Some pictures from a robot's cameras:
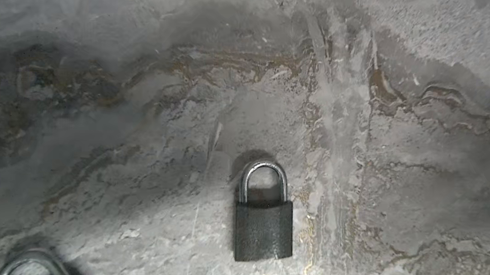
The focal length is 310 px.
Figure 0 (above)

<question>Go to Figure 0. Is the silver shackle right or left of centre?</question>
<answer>left</answer>
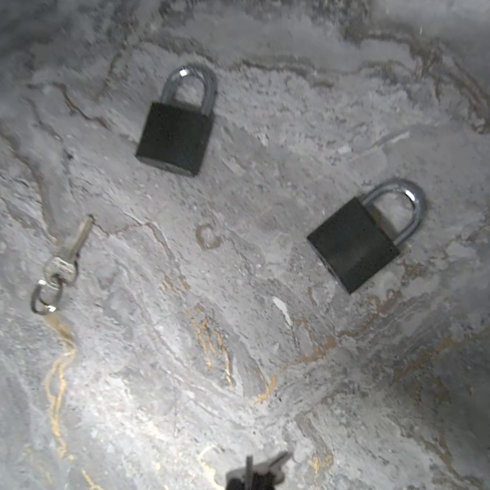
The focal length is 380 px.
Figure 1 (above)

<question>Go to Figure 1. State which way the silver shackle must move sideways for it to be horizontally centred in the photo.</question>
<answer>left</answer>
